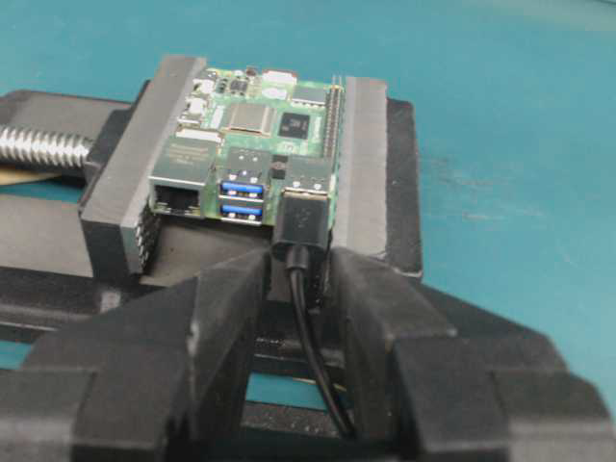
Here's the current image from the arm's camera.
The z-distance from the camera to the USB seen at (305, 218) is 16.6 cm.
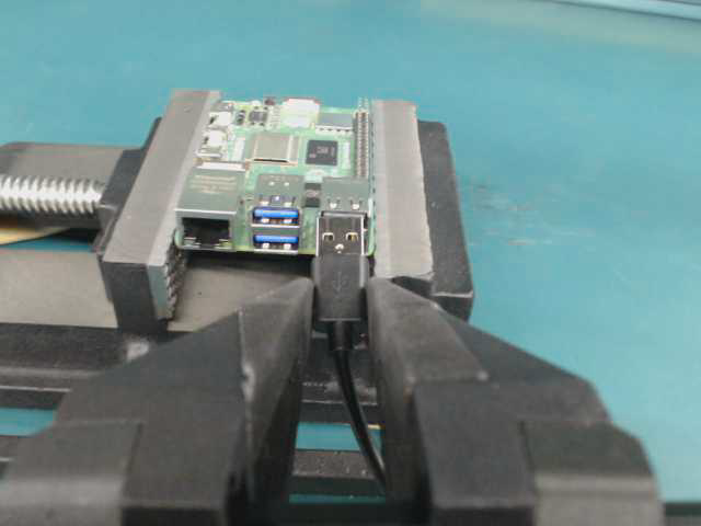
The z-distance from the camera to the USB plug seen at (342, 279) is 16.7 cm.
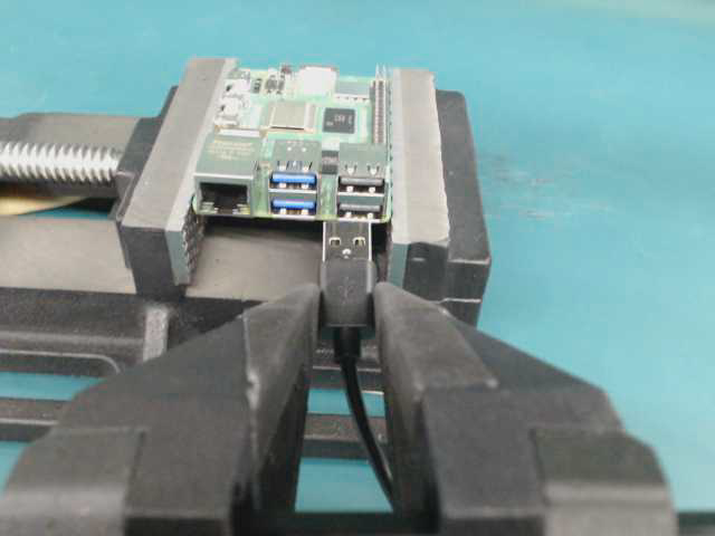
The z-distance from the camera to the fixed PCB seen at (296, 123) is 23.7 cm.
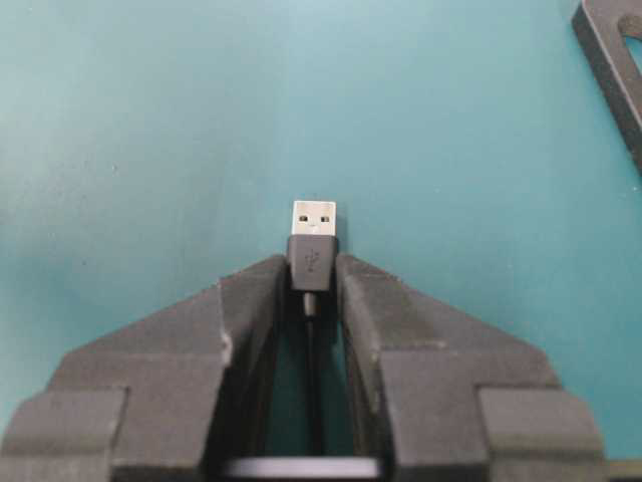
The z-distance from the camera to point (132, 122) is 18.0 cm.
